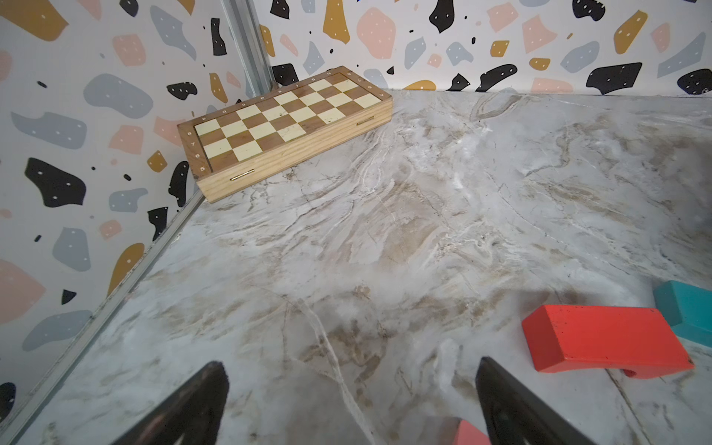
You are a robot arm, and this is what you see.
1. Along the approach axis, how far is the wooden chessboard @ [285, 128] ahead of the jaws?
23.8 centimeters
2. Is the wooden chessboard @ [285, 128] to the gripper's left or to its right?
left
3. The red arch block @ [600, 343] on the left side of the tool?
no
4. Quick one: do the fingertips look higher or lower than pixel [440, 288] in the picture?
lower
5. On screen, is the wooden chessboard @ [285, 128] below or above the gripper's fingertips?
above
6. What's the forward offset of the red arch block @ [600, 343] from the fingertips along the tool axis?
2.7 centimeters
